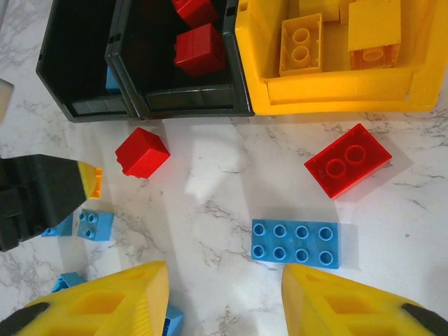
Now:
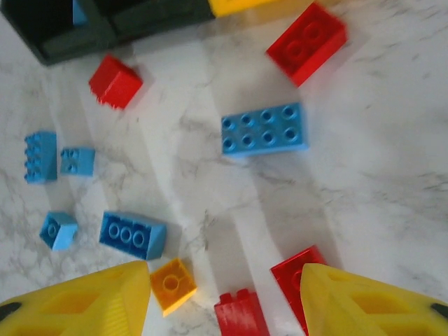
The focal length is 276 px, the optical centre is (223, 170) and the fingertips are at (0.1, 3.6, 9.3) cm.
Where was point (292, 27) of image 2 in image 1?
[335, 145]
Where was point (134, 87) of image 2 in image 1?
[160, 160]
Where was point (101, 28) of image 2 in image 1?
[135, 101]
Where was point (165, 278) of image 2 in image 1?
out of view
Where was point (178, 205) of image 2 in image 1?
[197, 293]
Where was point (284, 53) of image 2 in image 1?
[323, 169]
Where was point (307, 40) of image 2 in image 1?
[349, 161]
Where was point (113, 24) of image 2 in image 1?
[148, 101]
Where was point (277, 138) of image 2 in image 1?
[312, 257]
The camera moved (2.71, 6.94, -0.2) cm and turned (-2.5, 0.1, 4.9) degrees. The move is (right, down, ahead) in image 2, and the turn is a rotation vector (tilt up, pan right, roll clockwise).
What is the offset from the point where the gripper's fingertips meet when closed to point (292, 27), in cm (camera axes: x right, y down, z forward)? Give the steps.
Same point in image 1: (335, 145)
Lens distortion: small
With the camera's turn undone = (335, 145) rotated by (2.5, -0.1, -4.9) degrees = (332, 123)
Shift in y = 123 − 27 = 96 px
Pixels from centre = 123 − 170 = -47 px
Depth = (focal length × move down − pixels from centre × move ahead) / shift = (276 × 6.94 − (-47) × (-0.2)) / 96 = (1915.44 − 9.4) / 96 = 1906.04 / 96 = 19.9 cm
Right of the camera = (x − centre x) × depth / focal length = (292 − 223) × 19.9 / 276 = 5.0 cm
Down from the camera = (y − centre y) × depth / focal length = (27 − 170) × 19.9 / 276 = -10.3 cm
Offset = (right, down, depth) − fingertips = (5.0, -10.3, 19.9) − (0.1, 3.6, 9.3) = (4.9, -13.9, 10.6) cm
If I closed now, would that point be between the fingertips? no
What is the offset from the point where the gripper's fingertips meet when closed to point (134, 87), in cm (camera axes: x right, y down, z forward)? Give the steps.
Same point in image 1: (160, 160)
Lens distortion: small
With the camera's turn undone = (160, 160) rotated by (2.5, -0.1, -4.9) degrees = (158, 153)
Shift in y = 153 − 87 = 66 px
Pixels from centre = 153 − 170 = -17 px
Depth = (focal length × move down − pixels from centre × move ahead) / shift = (276 × 6.94 − (-17) × (-0.2)) / 66 = (1915.44 − 3.4) / 66 = 1912.04 / 66 = 29.0 cm
Right of the camera = (x − centre x) × depth / focal length = (134 − 223) × 29.0 / 276 = -9.4 cm
Down from the camera = (y − centre y) × depth / focal length = (87 − 170) × 29.0 / 276 = -8.7 cm
Offset = (right, down, depth) − fingertips = (-9.4, -8.7, 29.0) − (0.1, 3.6, 9.3) = (-9.5, -12.3, 19.7) cm
If I closed now, would that point be between the fingertips? no
